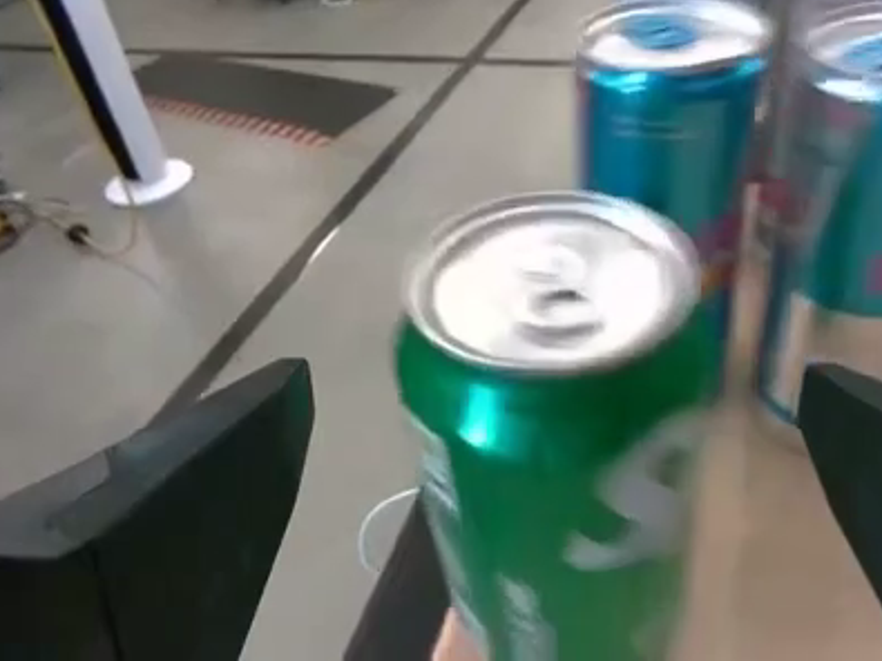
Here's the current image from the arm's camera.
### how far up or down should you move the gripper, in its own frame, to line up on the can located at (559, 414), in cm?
down: 1.0

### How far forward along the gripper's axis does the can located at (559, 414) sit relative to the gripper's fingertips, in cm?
1.1

